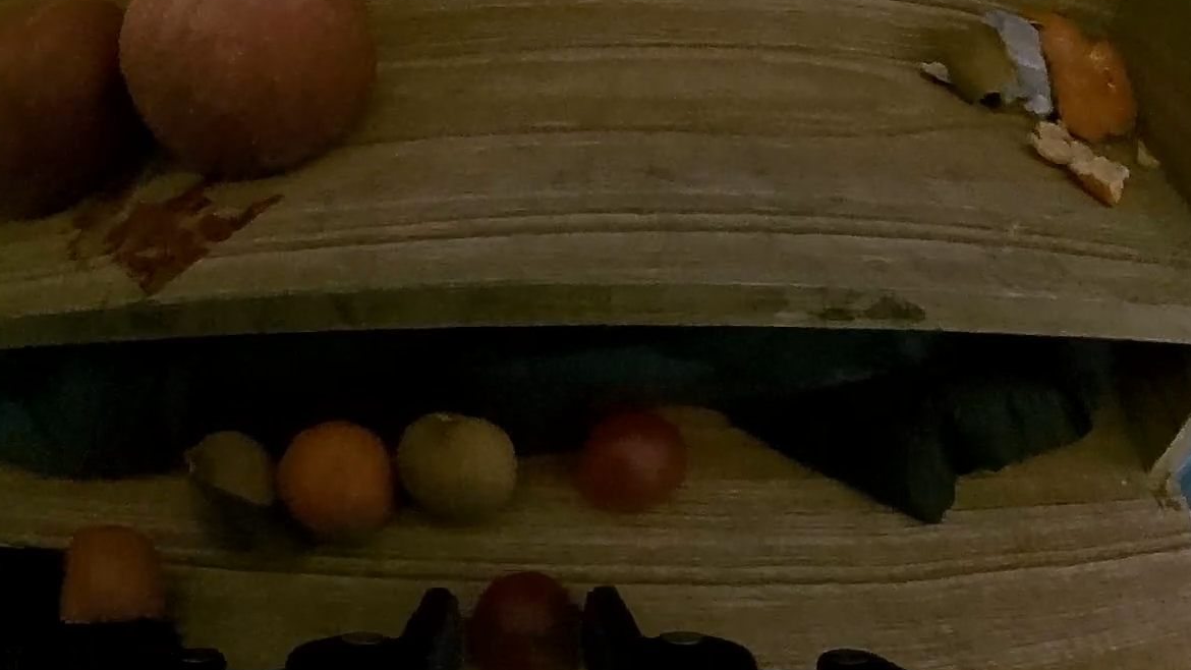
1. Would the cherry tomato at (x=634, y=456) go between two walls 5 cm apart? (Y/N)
Y
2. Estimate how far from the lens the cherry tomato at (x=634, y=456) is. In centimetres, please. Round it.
~18 cm
